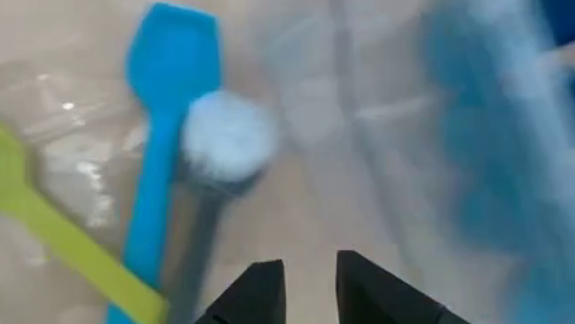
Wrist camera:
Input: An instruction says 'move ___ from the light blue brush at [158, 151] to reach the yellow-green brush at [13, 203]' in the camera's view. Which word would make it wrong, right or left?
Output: Right.
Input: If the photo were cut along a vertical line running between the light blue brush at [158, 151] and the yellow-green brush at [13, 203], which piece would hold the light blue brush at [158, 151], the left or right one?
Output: Right.
